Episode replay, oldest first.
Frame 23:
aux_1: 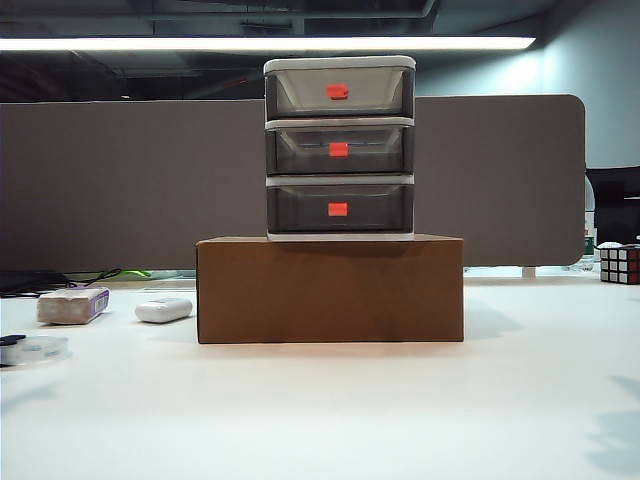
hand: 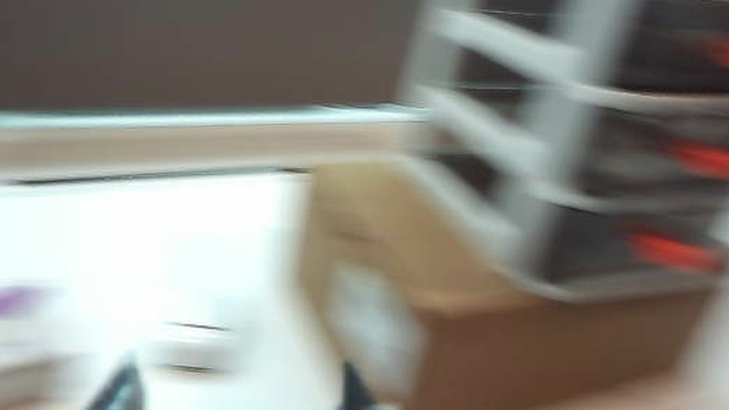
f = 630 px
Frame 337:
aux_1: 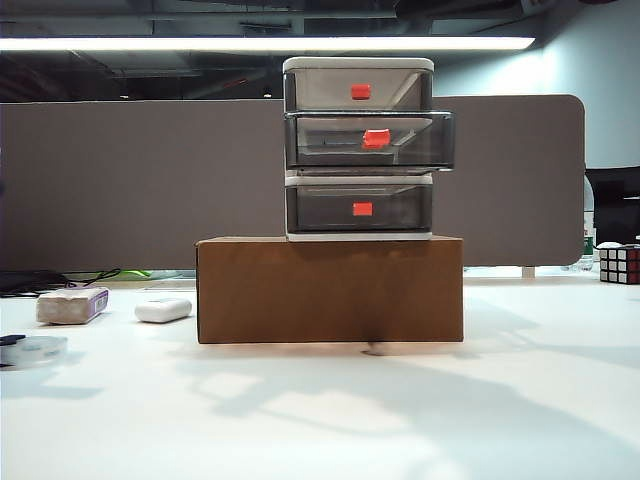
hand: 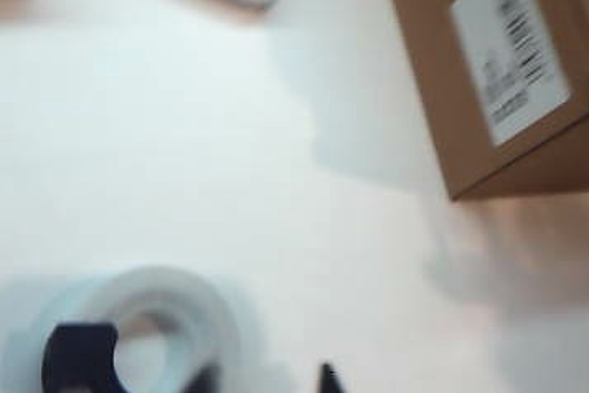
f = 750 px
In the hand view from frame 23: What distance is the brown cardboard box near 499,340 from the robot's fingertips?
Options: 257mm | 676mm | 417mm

257mm

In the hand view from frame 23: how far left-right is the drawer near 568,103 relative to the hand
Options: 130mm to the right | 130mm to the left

130mm to the right

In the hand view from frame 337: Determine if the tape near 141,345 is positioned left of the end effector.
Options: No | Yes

Yes

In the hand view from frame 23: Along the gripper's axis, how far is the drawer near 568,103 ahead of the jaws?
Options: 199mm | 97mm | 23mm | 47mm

199mm

